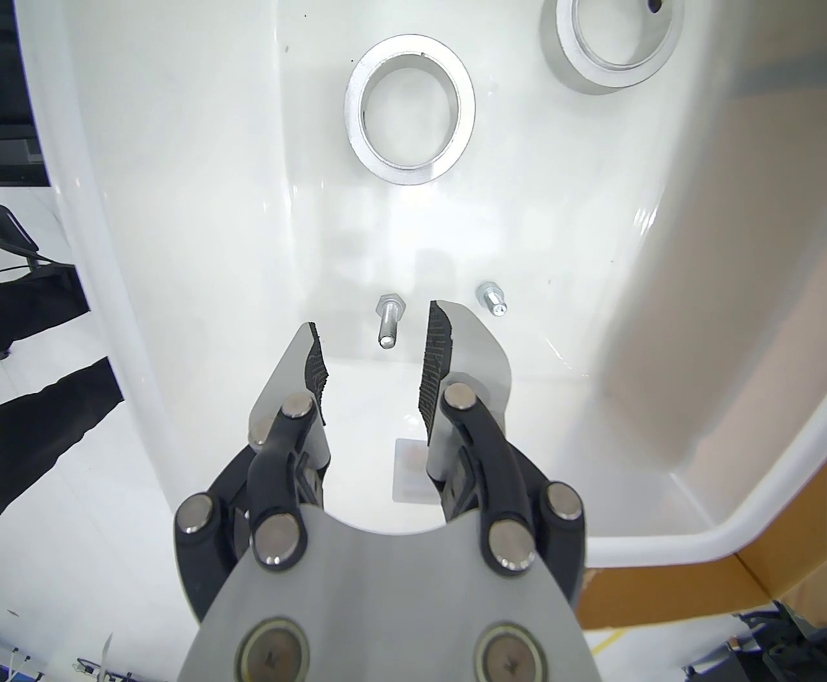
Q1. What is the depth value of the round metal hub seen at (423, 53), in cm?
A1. around 10.9cm

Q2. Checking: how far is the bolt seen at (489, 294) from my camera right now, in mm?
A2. around 153mm

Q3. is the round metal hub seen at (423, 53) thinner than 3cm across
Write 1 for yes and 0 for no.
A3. 0

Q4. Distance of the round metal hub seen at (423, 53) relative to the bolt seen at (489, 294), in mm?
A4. around 101mm

